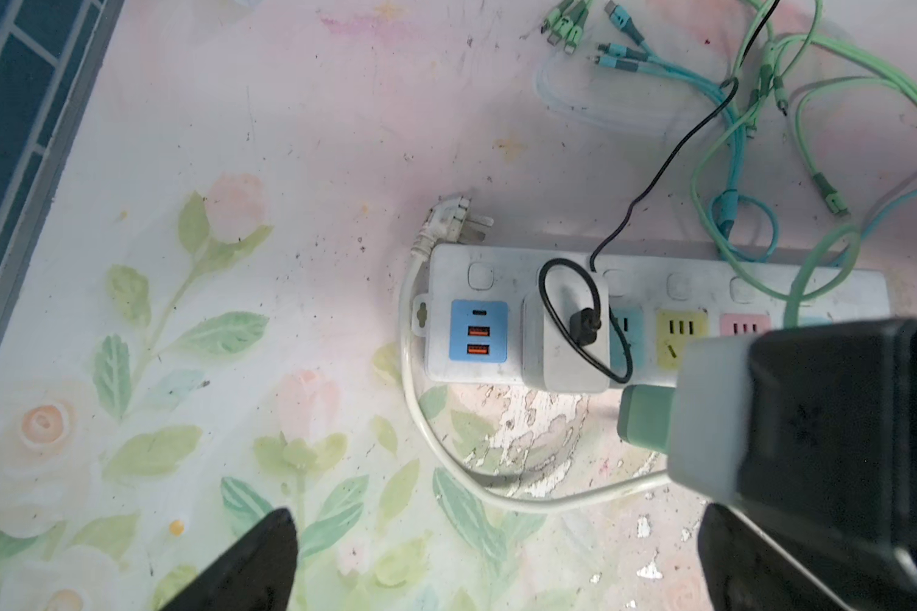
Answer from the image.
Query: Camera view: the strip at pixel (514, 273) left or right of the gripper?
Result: Right
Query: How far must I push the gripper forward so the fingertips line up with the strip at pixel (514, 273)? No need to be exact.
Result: 17 cm
